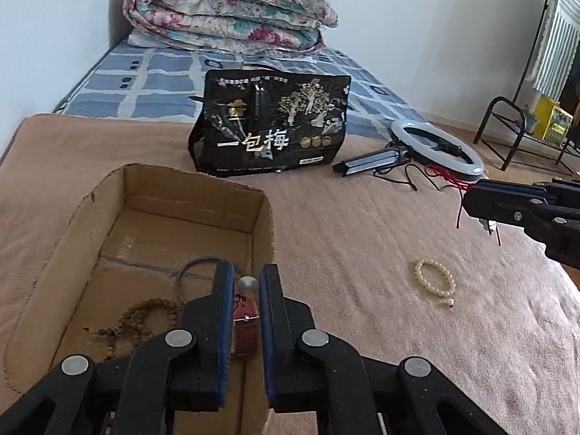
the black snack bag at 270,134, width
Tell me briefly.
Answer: About 14.9 centimetres.
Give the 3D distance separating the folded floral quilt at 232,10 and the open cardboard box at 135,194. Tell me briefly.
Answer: Approximately 88.7 centimetres.
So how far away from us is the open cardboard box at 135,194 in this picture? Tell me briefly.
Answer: The camera is 36.5 centimetres from the open cardboard box at 135,194.
